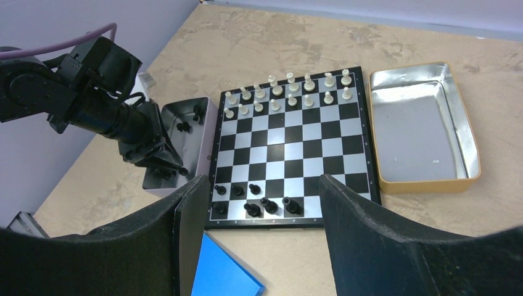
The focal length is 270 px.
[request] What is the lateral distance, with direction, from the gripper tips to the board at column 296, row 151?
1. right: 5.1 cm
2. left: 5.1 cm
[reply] 1
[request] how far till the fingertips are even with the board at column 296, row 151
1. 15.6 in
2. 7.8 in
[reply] 2
